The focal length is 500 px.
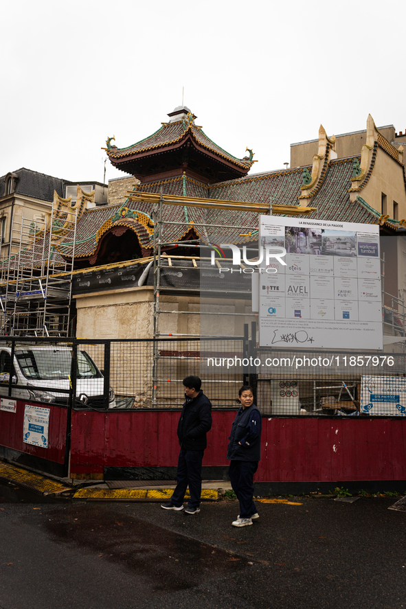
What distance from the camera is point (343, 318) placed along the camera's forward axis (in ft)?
30.4

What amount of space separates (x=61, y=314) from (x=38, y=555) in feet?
49.8

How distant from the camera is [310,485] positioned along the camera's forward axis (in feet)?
24.8

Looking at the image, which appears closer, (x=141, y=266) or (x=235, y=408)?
(x=235, y=408)

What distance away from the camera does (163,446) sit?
7777 millimetres

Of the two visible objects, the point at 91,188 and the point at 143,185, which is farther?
the point at 91,188

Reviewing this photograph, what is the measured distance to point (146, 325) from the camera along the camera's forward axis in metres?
15.0

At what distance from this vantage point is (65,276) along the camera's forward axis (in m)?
18.9

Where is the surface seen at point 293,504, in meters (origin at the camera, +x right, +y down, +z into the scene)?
(1.29, 2.85, 7.08)

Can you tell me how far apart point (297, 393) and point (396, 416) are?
159cm

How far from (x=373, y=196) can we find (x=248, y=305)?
12307 millimetres

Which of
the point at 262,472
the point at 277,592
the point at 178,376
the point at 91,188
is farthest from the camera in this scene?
the point at 91,188

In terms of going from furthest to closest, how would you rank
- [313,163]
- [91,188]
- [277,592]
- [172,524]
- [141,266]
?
[91,188], [313,163], [141,266], [172,524], [277,592]

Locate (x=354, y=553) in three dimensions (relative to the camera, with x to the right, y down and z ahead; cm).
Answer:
(157, 259, 516)

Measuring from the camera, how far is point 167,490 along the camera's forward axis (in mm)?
7602

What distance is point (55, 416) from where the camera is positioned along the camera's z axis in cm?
828

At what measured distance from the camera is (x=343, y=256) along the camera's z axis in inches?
374

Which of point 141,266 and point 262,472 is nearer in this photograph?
point 262,472

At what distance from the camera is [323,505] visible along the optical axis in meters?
7.02

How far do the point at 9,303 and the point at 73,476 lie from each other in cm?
1532

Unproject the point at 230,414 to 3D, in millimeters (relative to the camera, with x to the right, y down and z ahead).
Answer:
(434, 1737, 7852)

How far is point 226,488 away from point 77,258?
56.9 feet

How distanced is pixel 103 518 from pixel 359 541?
3101 millimetres
